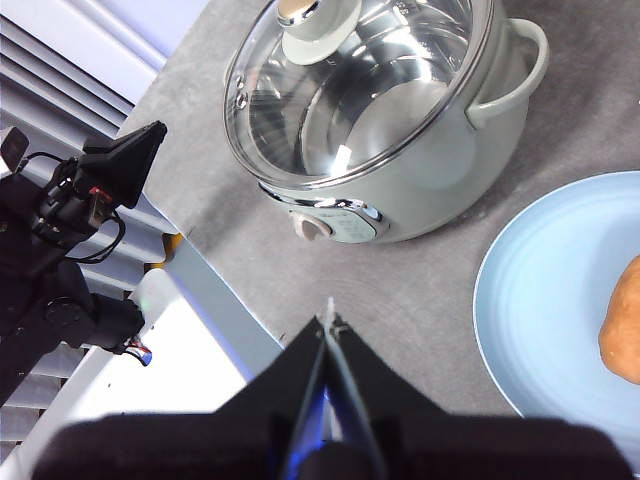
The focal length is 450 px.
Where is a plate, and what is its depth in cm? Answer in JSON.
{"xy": [544, 290], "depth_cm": 34.2}
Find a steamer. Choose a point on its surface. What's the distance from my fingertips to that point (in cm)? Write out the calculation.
Where the fingertips would meet: at (327, 325), depth: about 13.4 cm
Steamer: at (401, 189), depth: about 33.4 cm
Ahead = object depth - fingertip depth = 33.4 - 13.4 = 20.0 cm
Right of the fingertips: about 5.5 cm
Down from the fingertips: about -6.2 cm
Straight-line distance = sqrt(ahead^2 + right^2 + down^2) = sqrt(20.0^2 + 5.5^2 + (-6.2)^2) = 21.6 cm
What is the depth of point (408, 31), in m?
0.422
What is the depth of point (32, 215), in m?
0.396
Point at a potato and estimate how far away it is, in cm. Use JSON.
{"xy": [622, 325], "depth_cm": 26.7}
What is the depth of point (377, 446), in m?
0.070
